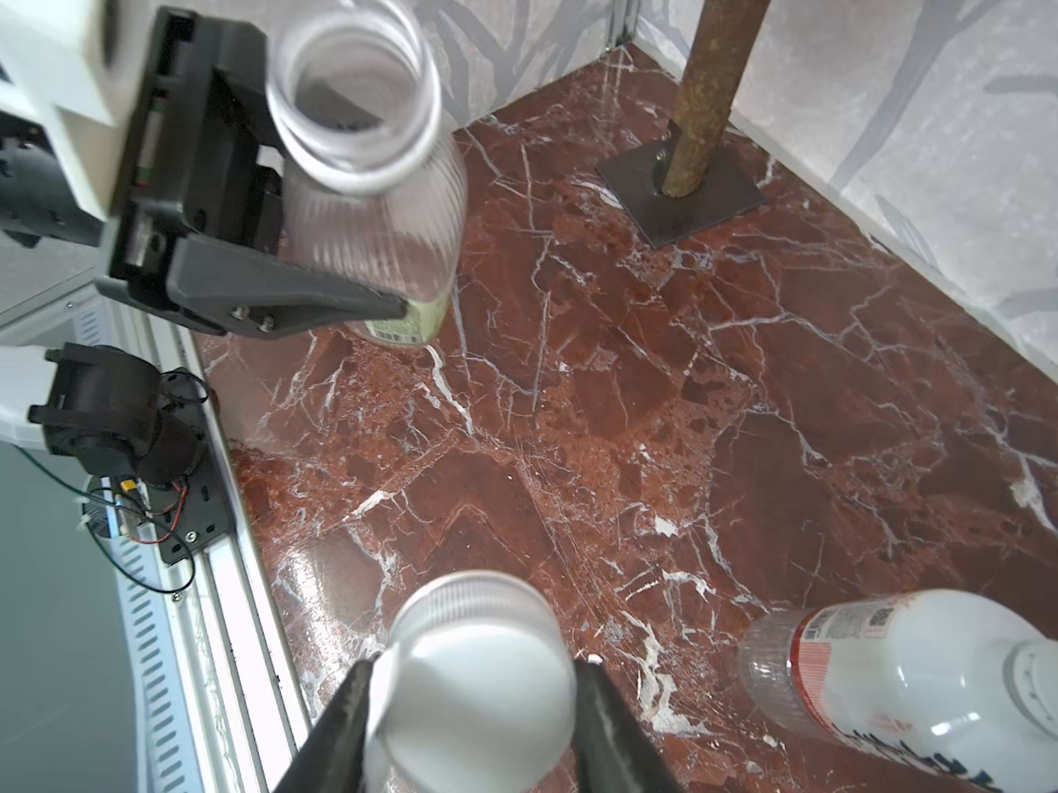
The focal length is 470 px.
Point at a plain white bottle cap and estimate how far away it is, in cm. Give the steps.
Pixel: (476, 720)
Edge pixels: (387, 664), (573, 715)
Span in the image = √((573 − 387)² + (715 − 664)²) = 193 px
Actual span ≈ 3.4 cm
Depth = focal length × actual span / span in the image = 470 × 3.4 / 193 = 8.3 cm
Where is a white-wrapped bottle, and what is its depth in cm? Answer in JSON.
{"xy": [929, 680], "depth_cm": 19.6}
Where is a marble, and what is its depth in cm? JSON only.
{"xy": [717, 429], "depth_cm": 44.0}
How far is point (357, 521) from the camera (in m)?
0.446
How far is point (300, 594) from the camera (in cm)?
42.6
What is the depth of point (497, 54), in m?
0.663
